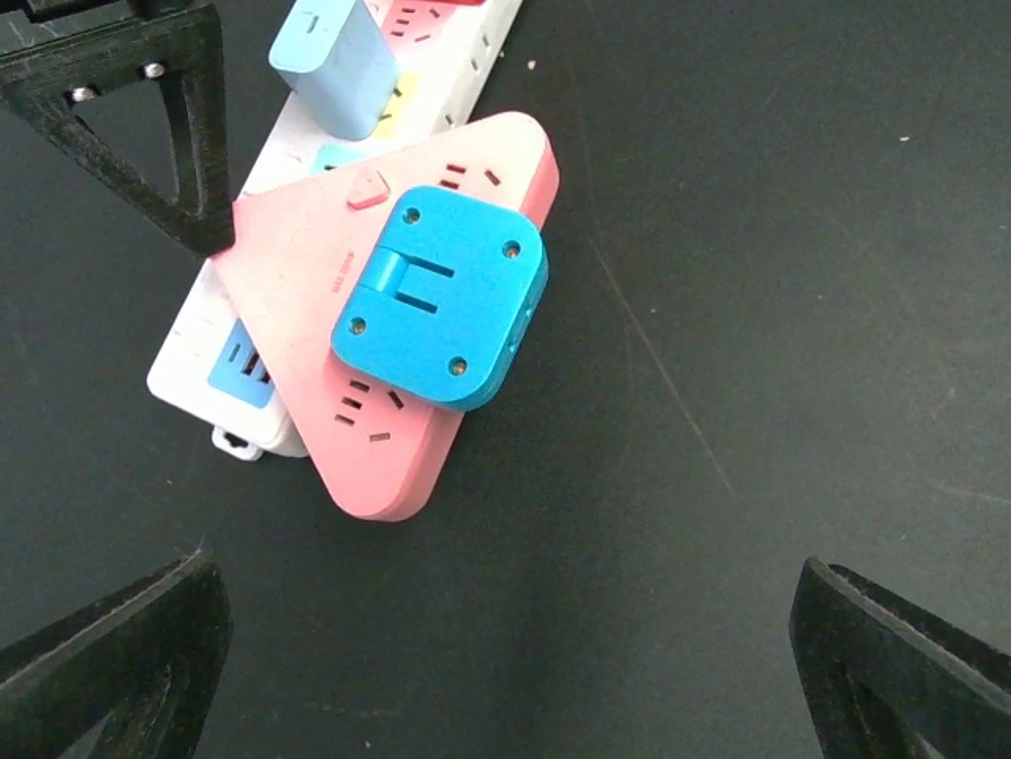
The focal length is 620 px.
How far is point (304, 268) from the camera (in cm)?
22.1
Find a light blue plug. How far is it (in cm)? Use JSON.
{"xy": [332, 54], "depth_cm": 22.7}
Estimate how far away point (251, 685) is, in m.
0.251
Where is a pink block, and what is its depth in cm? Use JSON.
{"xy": [376, 443], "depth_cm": 19.7}
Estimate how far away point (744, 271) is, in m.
0.238
